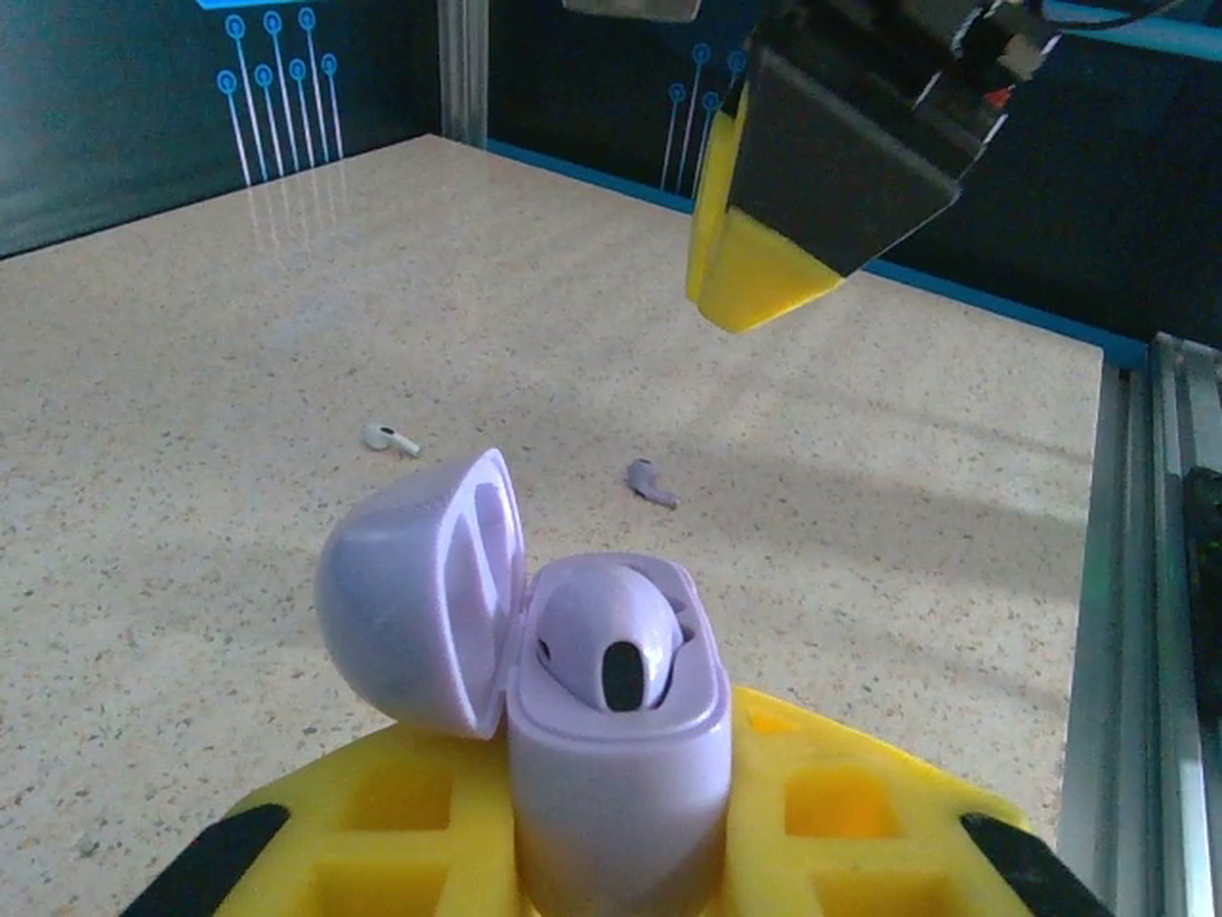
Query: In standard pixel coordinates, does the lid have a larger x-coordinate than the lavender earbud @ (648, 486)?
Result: no
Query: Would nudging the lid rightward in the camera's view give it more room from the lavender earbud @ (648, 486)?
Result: no
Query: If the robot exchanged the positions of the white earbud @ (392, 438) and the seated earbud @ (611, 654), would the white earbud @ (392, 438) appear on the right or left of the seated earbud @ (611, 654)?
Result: right
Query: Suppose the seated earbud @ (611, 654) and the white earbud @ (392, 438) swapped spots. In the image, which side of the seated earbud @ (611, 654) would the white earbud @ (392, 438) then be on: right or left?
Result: right
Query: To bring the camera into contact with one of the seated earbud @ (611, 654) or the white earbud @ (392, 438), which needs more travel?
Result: the white earbud
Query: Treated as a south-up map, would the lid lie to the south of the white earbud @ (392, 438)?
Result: no
